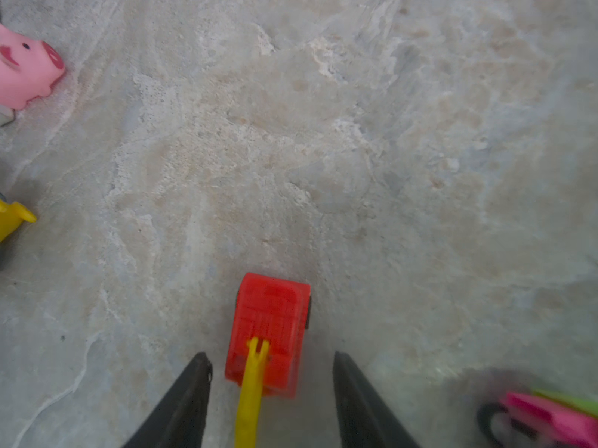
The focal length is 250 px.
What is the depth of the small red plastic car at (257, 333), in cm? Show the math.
True size ≈ 2.6 cm
Endpoints: (232, 329), (302, 342)
Apparent size = √((302 − 232)² + (342 − 329)²) = 71 px
Depth = focal length × true size / apparent size = 250 × 2.6 / 71 = 9.2 cm
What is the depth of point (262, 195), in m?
0.129
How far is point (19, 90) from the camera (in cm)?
15.1
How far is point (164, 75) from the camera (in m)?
0.154
